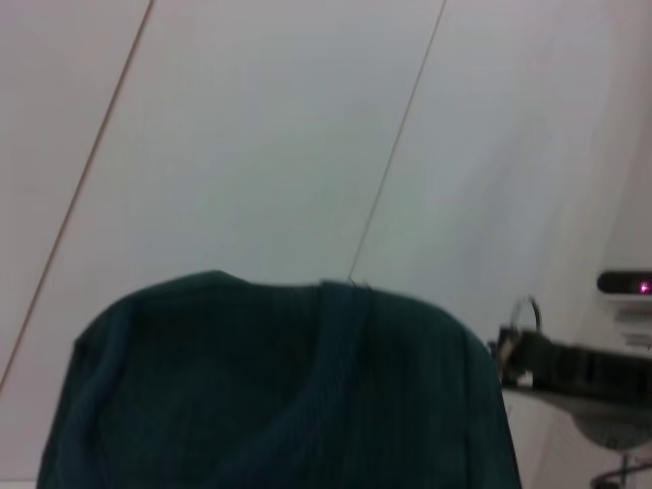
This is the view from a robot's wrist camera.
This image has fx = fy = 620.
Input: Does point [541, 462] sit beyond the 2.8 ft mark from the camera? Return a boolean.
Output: true
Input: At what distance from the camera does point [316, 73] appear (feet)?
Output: 2.1 ft
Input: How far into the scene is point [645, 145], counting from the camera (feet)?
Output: 5.1 ft
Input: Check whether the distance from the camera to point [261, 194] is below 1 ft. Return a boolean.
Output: false
